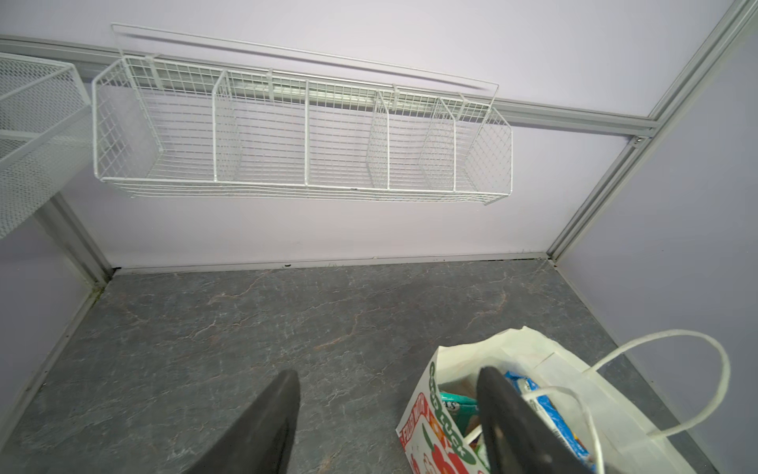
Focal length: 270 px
horizontal and vertical gripper correction for the green packet ... right by 10 cm, down by 24 cm
the green packet camera range ... 33 cm
